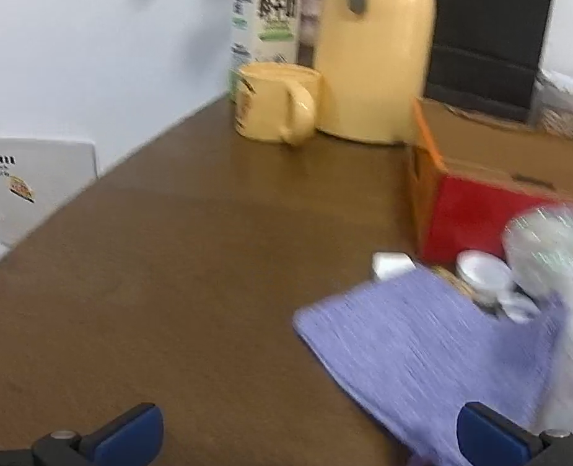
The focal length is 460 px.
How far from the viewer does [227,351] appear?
23.9cm

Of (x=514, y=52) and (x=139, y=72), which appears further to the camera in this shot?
(x=139, y=72)

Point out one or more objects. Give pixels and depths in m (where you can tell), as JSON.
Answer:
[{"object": "purple cloth pouch", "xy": [412, 344], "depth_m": 0.228}, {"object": "clear plastic box", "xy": [570, 108]}, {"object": "yellow jug", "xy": [376, 33], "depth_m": 0.484}]

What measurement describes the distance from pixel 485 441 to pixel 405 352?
0.373ft

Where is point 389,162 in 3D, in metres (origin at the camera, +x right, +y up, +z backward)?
(0.111, 0.078, -0.495)

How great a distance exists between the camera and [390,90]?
0.52m

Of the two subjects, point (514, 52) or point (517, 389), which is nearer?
point (517, 389)

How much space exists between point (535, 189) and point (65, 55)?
0.92 m

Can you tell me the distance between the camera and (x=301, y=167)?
464mm

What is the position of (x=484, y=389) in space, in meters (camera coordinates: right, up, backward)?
(0.092, -0.071, -0.192)

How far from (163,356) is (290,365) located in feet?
0.22

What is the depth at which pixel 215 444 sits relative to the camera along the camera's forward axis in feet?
0.62

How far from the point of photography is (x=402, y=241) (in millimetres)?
350

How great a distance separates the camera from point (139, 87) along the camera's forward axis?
867 mm

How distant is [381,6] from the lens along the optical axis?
1.532 ft

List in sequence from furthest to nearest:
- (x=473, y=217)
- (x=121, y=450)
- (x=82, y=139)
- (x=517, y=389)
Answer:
(x=82, y=139) > (x=473, y=217) > (x=517, y=389) > (x=121, y=450)

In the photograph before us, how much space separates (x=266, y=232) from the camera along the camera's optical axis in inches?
13.74

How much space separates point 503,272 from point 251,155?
0.29 m
